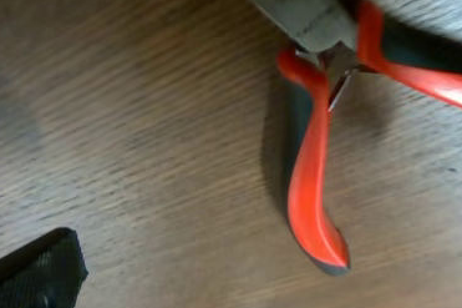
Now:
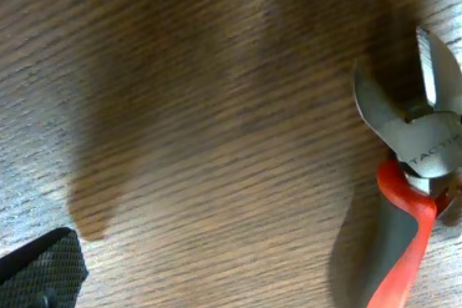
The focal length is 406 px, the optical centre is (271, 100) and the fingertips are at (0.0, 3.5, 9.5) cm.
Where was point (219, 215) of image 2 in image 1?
[155, 111]
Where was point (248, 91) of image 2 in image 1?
out of view
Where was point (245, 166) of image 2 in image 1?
[170, 59]
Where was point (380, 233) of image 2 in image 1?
[291, 118]
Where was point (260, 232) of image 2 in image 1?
[194, 128]
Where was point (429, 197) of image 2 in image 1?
[321, 73]
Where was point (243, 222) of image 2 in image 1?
[176, 117]
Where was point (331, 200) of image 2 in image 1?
[251, 92]
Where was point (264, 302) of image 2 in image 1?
[211, 202]
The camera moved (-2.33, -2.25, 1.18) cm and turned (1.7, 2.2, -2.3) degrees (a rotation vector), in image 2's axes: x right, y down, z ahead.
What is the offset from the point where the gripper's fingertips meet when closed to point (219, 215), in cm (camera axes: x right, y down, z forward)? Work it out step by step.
Match in image 1: (155, 111)
Lens distortion: small
Corrected for the turn = (155, 111) rotated by (-1.7, -2.2, 2.3) degrees = (137, 118)
Shift in y = 118 − 215 = -97 px
Pixels from centre = 118 − 100 = 18 px
Depth = (focal length × move down − pixels from centre × move ahead) / shift = (406 × (-2.25) − 18 × 1.18) / (-97) = (-913.5 − 21.24) / (-97) = -934.74 / (-97) = 9.6 cm
Right of the camera = (x − centre x) × depth / focal length = (219 − 271) × 9.6 / 406 = -1.2 cm
Down from the camera = (y − centre y) × depth / focal length = (215 − 100) × 9.6 / 406 = 2.7 cm
From the fingertips = (right, down, depth) − fingertips = (-1.2, 2.7, 9.6) − (0.0, 3.5, 9.5) = (-1.2, -0.8, 0.1) cm
Would the fingertips close on that exact spot? yes
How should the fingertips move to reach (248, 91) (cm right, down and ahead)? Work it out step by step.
Match in image 1: out of view, so can't triangulate
Depth by eye ≈ 7.8 cm
Right of the camera = (x − centre x) × depth / focal length = (248 − 271) × 7.8 / 406 = -0.4 cm
Down from the camera = (y − centre y) × depth / focal length = (91 − 100) × 7.8 / 406 = -0.2 cm
From the fingertips = (right, down, depth) − fingertips = (-0.4, -0.2, 7.8) − (0.0, 3.5, 9.5) = (-0.4, -3.7, -1.7) cm
Would the fingertips close on that exact spot? no
